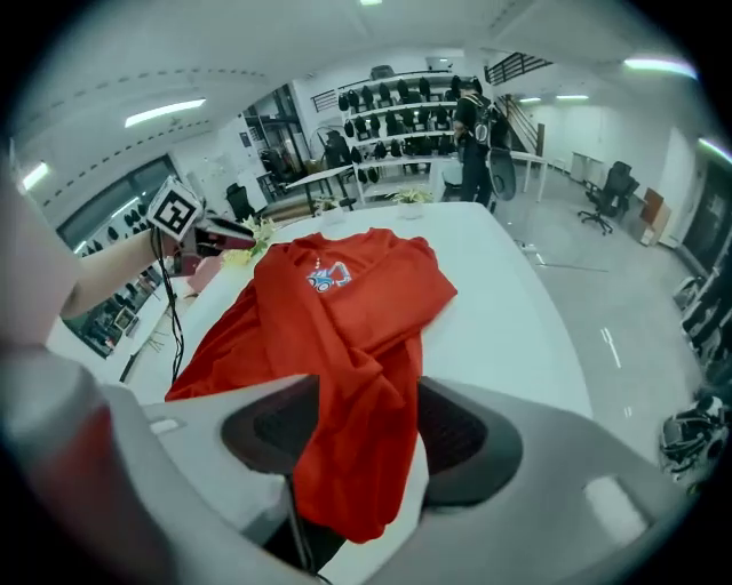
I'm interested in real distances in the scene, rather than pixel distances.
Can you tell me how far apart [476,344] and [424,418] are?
0.445ft

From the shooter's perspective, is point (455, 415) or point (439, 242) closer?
point (455, 415)

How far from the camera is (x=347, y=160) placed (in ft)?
9.761

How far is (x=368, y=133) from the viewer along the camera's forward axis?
79.78 inches

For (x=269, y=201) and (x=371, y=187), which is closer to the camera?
(x=371, y=187)

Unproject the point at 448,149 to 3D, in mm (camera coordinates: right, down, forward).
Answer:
(1267, -2196, 2028)

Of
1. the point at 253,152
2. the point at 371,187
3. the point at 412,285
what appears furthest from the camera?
the point at 253,152

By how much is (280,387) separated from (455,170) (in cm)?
218.5

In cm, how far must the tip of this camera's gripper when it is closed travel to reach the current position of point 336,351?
6.0

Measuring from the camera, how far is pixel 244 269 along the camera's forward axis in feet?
1.390

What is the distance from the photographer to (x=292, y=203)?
3.431 m

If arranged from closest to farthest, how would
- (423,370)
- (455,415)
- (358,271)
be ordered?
(455,415)
(423,370)
(358,271)

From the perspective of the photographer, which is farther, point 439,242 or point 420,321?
point 439,242

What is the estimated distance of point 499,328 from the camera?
0.581 ft

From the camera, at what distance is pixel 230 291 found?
367mm

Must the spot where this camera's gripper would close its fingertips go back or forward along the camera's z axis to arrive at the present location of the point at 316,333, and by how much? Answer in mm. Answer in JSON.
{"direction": "forward", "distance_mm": 78}

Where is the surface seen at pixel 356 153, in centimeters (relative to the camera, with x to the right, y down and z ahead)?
(-13.9, -211.8, 220.4)

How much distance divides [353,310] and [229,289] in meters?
0.368

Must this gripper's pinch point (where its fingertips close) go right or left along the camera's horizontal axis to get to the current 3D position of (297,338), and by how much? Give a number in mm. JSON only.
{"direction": "left", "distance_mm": 71}

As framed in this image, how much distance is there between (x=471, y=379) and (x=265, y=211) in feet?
15.569

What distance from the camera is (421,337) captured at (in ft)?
0.640

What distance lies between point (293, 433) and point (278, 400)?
0.078ft

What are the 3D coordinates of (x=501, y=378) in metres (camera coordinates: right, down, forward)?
(0.140, 0.088, 0.140)

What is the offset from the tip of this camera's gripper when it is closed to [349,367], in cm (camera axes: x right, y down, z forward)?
(-0.7, 1.3, 4.1)

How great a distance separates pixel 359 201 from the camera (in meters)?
2.995

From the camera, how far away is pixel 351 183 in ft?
11.011

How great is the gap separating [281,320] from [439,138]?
3160 millimetres
